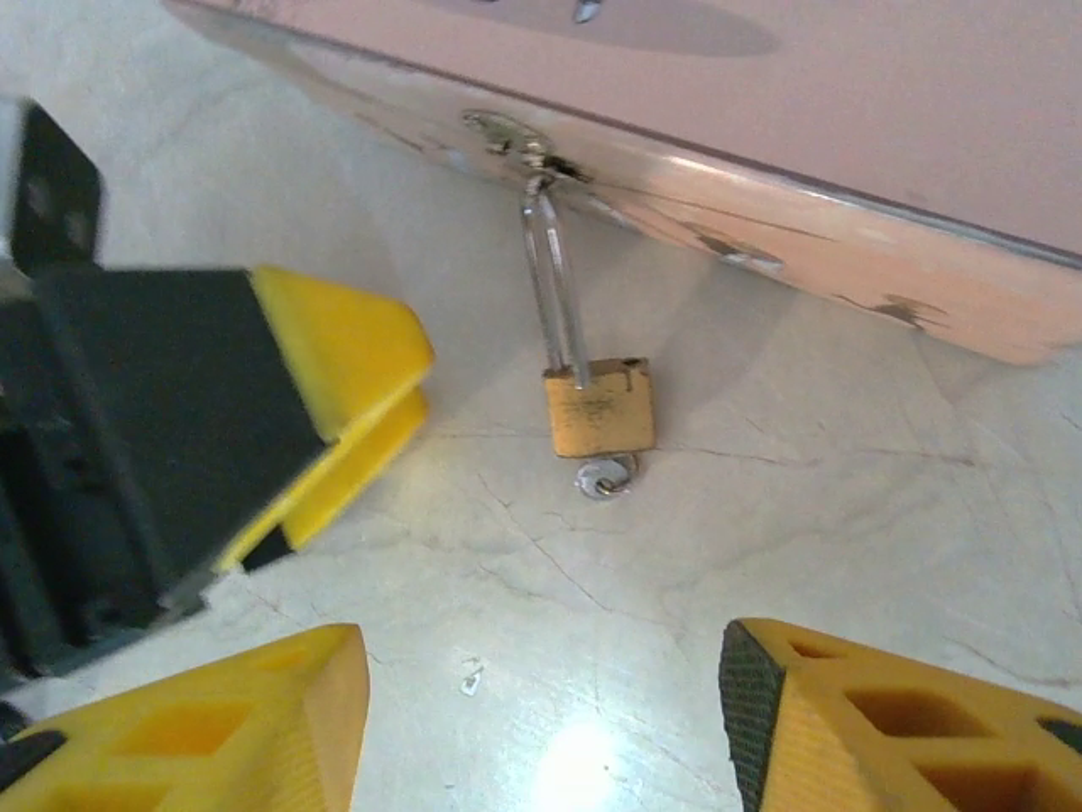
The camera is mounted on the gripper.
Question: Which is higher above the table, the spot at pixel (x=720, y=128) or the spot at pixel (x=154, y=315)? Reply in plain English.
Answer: The one that's higher is the spot at pixel (x=154, y=315).

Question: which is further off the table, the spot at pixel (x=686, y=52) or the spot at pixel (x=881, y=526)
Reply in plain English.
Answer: Of the spot at pixel (x=686, y=52) and the spot at pixel (x=881, y=526), the spot at pixel (x=686, y=52) is higher.

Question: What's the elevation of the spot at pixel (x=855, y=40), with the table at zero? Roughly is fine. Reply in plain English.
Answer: The spot at pixel (x=855, y=40) is 8 cm above the table.

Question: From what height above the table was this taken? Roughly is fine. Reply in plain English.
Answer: The lens's height over the table is 20 cm.

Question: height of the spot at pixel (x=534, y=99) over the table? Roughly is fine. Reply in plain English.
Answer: Relative to the table, the height of the spot at pixel (x=534, y=99) is 8 cm.

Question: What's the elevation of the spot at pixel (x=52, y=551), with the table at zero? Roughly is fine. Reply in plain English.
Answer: The spot at pixel (x=52, y=551) is 13 cm above the table.

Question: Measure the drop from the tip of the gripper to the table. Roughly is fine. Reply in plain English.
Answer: The tool tip's height over the table is 11 cm.

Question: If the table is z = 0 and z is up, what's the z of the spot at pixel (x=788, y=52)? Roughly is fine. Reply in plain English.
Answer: Measured up from the table, the spot at pixel (x=788, y=52) is at 8 cm.

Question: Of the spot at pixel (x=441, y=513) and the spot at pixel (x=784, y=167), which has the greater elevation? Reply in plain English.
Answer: The one that's higher is the spot at pixel (x=784, y=167).

